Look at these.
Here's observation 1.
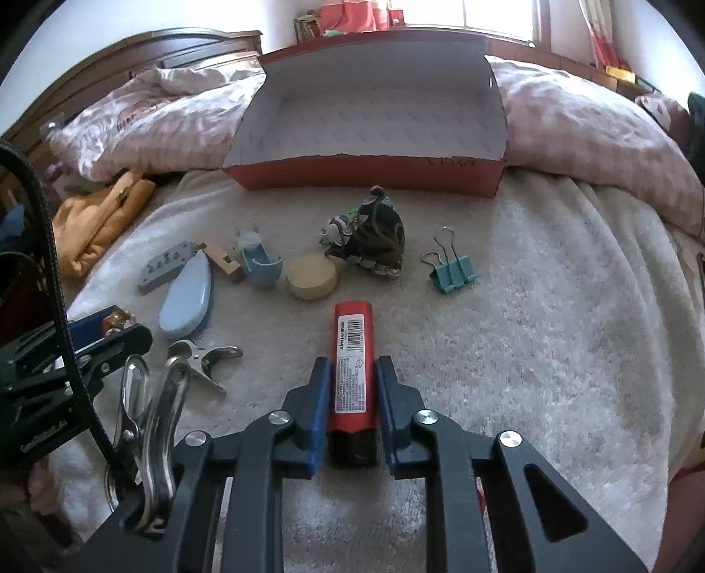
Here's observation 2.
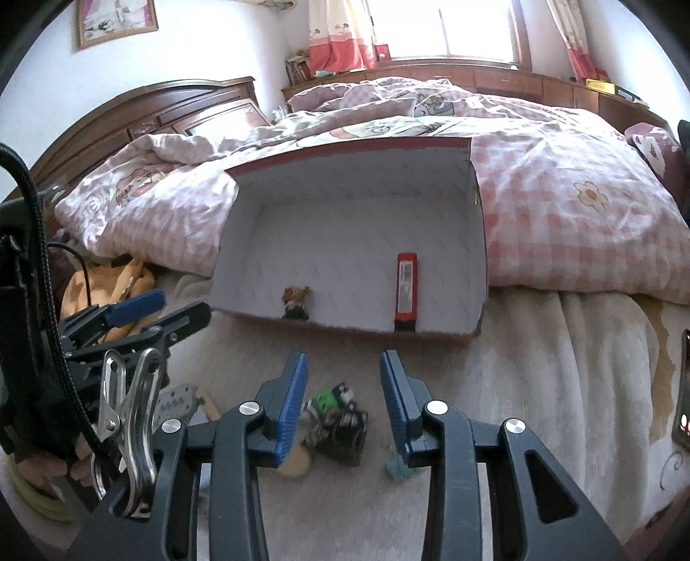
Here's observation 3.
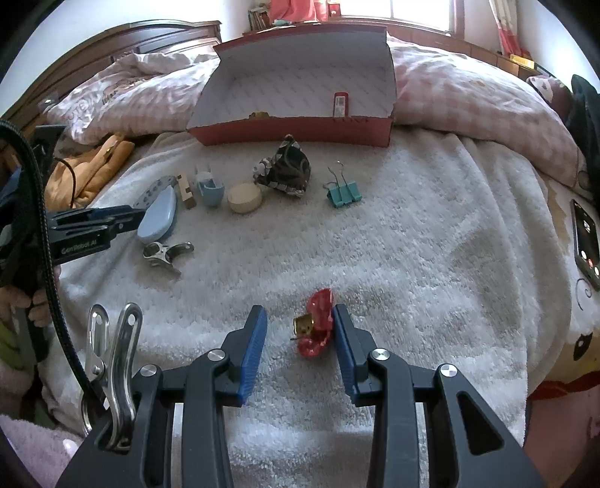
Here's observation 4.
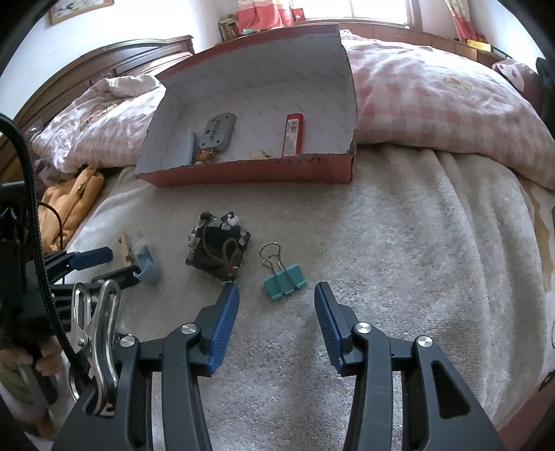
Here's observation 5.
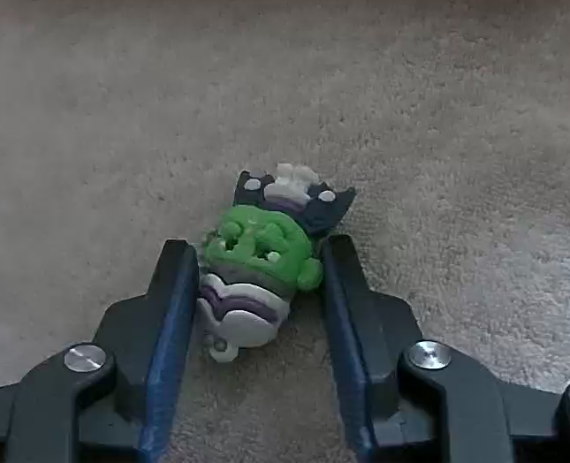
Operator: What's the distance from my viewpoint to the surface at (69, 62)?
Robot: 18.7cm.
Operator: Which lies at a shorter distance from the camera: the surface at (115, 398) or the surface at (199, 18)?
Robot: The surface at (115, 398).
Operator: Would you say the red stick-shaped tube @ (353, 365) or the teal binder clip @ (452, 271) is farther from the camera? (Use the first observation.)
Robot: The teal binder clip.
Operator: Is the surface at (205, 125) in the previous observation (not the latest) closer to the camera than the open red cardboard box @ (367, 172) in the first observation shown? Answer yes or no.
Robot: No.
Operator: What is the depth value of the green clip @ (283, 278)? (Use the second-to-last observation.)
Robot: 13.6cm.
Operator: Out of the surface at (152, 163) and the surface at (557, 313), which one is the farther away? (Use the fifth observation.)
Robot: The surface at (152, 163).
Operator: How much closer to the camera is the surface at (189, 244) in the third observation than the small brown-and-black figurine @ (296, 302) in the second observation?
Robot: 10.5cm.
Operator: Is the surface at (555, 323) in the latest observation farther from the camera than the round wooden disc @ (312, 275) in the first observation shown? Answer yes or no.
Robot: No.
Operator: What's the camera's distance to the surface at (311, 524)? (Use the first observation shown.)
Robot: 7.8cm.
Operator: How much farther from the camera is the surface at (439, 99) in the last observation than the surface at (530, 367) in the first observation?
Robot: 3.2cm.
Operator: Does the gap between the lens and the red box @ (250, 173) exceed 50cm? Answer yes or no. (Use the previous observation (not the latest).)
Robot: No.
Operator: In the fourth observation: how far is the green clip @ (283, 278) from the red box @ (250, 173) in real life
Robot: 11.5cm.
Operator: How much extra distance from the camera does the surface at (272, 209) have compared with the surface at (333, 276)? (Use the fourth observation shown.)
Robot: 5.3cm.
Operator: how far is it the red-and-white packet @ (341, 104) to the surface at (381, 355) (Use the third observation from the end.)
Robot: 29.5cm.
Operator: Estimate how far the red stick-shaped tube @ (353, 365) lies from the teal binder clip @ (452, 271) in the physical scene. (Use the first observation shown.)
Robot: 8.2cm.
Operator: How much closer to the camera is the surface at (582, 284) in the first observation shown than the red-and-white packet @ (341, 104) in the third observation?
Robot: 11.5cm.
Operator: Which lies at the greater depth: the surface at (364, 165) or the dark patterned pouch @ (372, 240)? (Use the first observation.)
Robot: The surface at (364, 165).
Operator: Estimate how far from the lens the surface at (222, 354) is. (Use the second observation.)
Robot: 27.4cm.
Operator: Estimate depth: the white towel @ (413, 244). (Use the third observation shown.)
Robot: 15.4cm.
